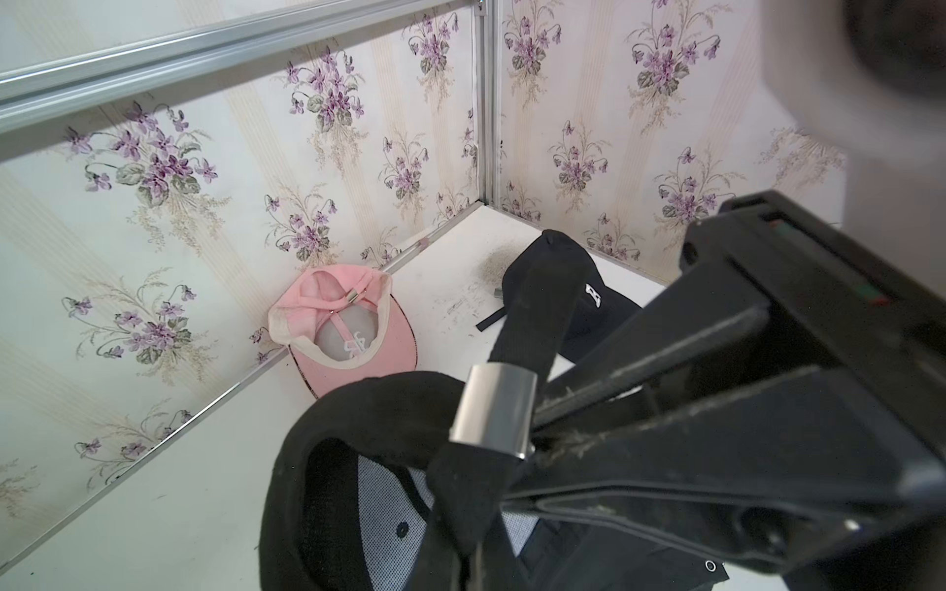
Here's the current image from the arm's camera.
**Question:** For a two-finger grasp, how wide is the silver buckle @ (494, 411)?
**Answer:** 18 millimeters

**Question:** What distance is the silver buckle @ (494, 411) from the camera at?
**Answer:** 78 millimeters

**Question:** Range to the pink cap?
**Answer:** 544 millimeters

